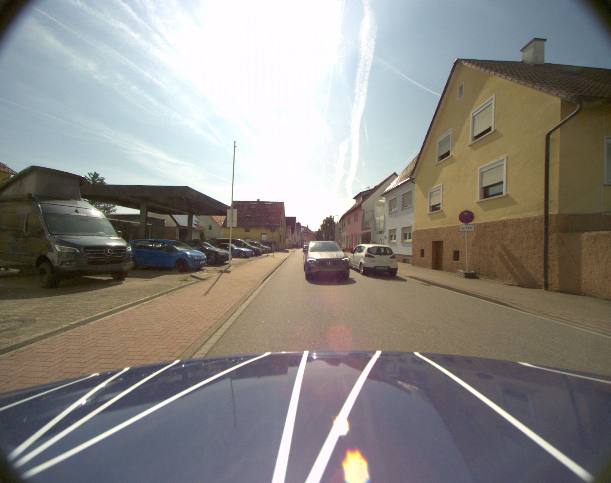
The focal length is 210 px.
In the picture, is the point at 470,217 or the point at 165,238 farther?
the point at 165,238

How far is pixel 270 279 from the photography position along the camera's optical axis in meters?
9.88

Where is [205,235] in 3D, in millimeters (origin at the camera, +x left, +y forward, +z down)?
(18869, 39865, -1567)

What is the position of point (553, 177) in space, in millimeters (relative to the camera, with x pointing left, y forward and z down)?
(-7529, 6545, -2021)

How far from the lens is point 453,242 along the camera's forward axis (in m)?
10.8

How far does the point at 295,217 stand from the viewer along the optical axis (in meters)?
65.9

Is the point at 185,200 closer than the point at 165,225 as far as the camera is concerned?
Yes

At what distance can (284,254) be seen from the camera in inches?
1129

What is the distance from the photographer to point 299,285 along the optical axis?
328 inches

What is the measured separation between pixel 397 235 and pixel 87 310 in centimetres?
1795

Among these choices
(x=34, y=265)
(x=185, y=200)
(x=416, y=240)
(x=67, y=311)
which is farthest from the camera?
(x=416, y=240)

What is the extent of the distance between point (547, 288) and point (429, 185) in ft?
26.6

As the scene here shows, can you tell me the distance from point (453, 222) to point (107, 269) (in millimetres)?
14326

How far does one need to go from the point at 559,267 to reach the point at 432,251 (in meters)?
6.08

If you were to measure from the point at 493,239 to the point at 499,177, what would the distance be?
2.42 meters

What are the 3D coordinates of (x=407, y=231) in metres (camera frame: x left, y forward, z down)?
(-7.61, 16.22, -0.92)

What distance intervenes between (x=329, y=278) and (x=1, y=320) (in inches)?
351

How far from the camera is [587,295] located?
5.72 meters

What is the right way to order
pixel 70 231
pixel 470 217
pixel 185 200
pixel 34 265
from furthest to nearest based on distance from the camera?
pixel 185 200 → pixel 470 217 → pixel 70 231 → pixel 34 265

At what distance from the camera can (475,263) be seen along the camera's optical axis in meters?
9.35

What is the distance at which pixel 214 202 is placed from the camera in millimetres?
15266

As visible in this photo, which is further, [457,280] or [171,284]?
[457,280]

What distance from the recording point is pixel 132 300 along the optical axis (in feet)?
19.2
